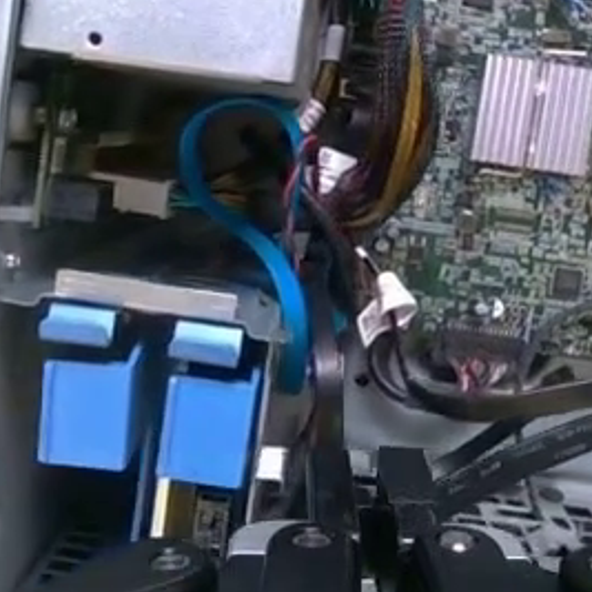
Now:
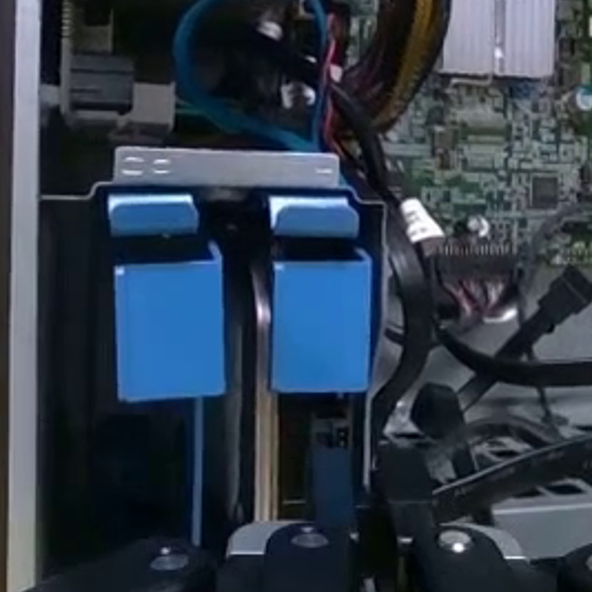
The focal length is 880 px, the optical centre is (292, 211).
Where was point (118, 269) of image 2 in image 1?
[48, 364]
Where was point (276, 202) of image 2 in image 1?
[181, 327]
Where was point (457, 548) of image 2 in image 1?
on the gripper
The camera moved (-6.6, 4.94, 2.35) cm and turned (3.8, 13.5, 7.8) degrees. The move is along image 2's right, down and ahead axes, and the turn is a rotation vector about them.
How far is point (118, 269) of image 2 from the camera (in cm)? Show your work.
Match in image 1: (48, 364)
Lens distortion: small
With the camera's turn undone = (48, 364) rotated by (-3.8, -13.5, -7.8) degrees = (-170, 494)
Shift in x = -170 - 118 = -288 px
Pixels from centre = -170 - 292 = -462 px
Depth = (focal length · move right - pixels from centre · move ahead) / shift = (880 · (-6.6) - (-462) · 2.35) / (-288) = (-5808 - (-1085.7)) / (-288) = -4722.3 / (-288) = 16.4 cm
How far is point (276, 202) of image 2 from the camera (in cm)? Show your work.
Match in image 1: (181, 327)
Lens distortion: small
With the camera's turn undone = (181, 327) rotated by (-3.8, -13.5, -7.8) degrees = (-20, 426)
Shift in x = -20 - 276 = -296 px
Pixels from centre = -20 - 292 = -312 px
Depth = (focal length · move right - pixels from centre · move ahead) / shift = (880 · (-6.6) - (-312) · 2.35) / (-296) = (-5808 - (-733.2)) / (-296) = -5074.8 / (-296) = 17.1 cm
